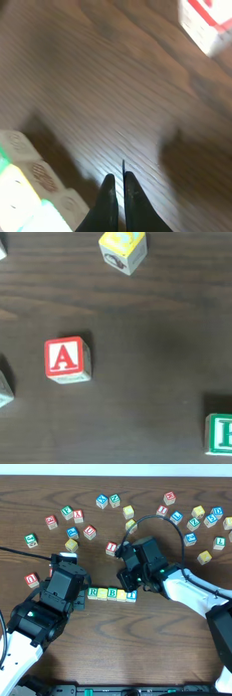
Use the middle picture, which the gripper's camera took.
<question>is pixel column 30, row 304 nearer to camera compared to pixel column 59, row 359</question>
<answer>No.</answer>
<question>Camera-to-pixel column 98, row 377 range in centimeters?</question>
<answer>It's roughly 28.1 centimeters from the lens.</answer>
<question>How far from the camera would you say pixel column 140, row 268 is in centimeters?</question>
<answer>Maybe 30.6 centimeters.</answer>
<question>how far apart the yellow cube at column 123, row 244 and pixel column 1, row 438
Measure in centimeters.</question>
<answer>I'd say 19.3 centimeters.</answer>
<question>Checking: how far is the yellow cube at column 123, row 244 from my camera right now in centimeters?</question>
<answer>Somewhere near 28.0 centimeters.</answer>
